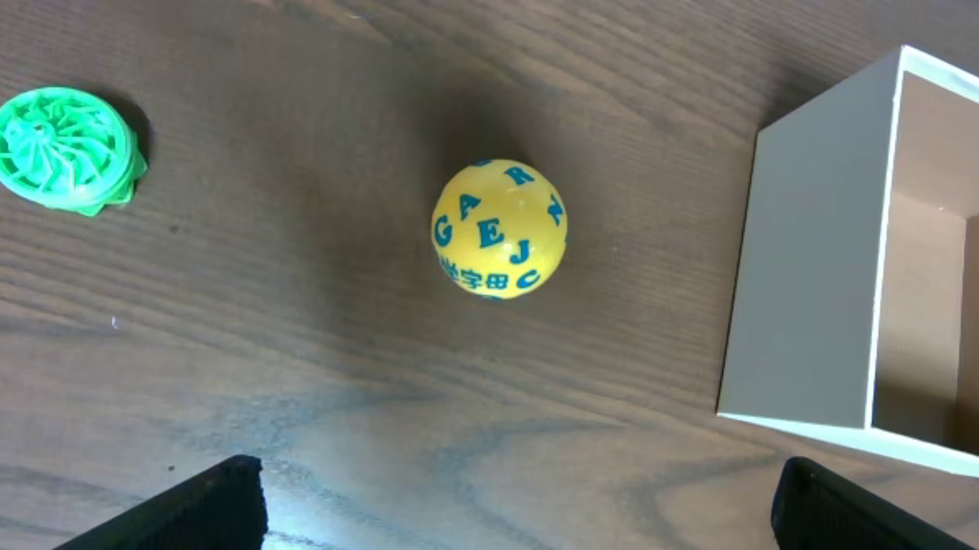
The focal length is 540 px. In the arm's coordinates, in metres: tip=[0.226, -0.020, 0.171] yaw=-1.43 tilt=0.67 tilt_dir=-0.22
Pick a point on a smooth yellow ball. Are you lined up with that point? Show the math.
Smooth yellow ball: at (498, 221)
Going straight down, the gripper lands at: (408, 420)
Offset right in the picture ≈ 0.028 m
Offset up in the picture ≈ 0.088 m
Picture right, in the arm's axes = (cos(yaw), sin(yaw)) = (cos(-1.43), sin(-1.43)) = (0.140, -0.990)
Picture up, in the arm's axes = (-sin(yaw), cos(yaw)) = (0.990, 0.140)
Move = offset right · picture right + offset up · picture up = 0.028 · (0.140, -0.990) + 0.088 · (0.990, 0.140) = (0.091, -0.015) m
Target = tip + move = (0.226, -0.020) + (0.091, -0.015) = (0.317, -0.035) m
Length of the move = √(0.091² + (-0.015)²) = 0.092 m
Lined up (within 0.02 m)? 0.092 ≥ 0.02, so no
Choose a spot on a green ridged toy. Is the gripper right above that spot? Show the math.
Green ridged toy: at (66, 162)
Going straight down, the gripper lands at: (408, 420)
Offset right in the picture ≈ -0.151 m
Offset up in the picture ≈ 0.109 m
Picture right, in the arm's axes = (cos(yaw), sin(yaw)) = (cos(-1.43), sin(-1.43)) = (0.140, -0.990)
Picture up, in the arm's axes = (-sin(yaw), cos(yaw)) = (0.990, 0.140)
Move = offset right · picture right + offset up · picture up = -0.151 · (0.140, -0.990) + 0.109 · (0.990, 0.140) = (0.087, 0.165) m
Target = tip + move = (0.226, -0.020) + (0.087, 0.165) = (0.313, 0.145) m
Length of the move = √(0.087² + 0.165²) = 0.187 m
Lined up (within 0.02 m)? 0.187 ≥ 0.02, so no
